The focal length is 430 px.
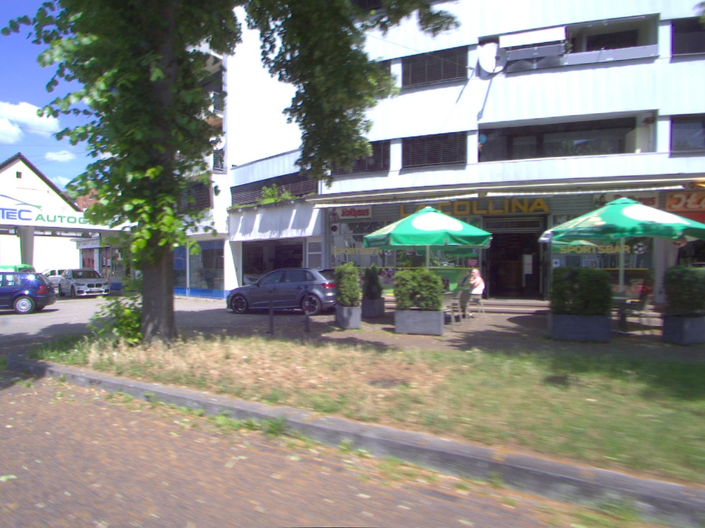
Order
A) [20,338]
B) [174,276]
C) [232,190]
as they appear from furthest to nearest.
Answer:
[232,190]
[20,338]
[174,276]

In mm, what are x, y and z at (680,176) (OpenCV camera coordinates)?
(8559, -2193, 11849)

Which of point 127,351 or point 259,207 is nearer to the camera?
point 127,351

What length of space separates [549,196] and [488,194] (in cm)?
163

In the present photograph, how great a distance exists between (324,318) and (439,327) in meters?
4.03

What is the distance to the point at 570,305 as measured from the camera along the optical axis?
8451 millimetres

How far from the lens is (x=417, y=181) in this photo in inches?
575

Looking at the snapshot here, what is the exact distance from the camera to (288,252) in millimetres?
31519

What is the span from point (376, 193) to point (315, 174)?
5.70 meters

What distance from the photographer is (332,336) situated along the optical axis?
30.4 feet

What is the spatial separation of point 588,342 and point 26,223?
23289 millimetres

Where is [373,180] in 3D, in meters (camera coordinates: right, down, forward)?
(0.72, -2.80, 15.20)

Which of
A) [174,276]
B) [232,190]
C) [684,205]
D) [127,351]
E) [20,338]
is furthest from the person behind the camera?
[232,190]

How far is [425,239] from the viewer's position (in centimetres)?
972

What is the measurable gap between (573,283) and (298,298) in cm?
743

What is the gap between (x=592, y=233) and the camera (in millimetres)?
9082

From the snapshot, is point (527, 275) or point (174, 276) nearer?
point (174, 276)

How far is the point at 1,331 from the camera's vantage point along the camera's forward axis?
10303 millimetres

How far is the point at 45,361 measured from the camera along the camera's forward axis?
233 inches

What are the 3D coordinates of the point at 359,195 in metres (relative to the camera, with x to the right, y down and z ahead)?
(0.22, -2.16, 14.25)

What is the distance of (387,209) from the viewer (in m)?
15.1

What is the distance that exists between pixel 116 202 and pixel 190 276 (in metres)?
17.4

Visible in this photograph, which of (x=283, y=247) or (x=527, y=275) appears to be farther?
(x=283, y=247)
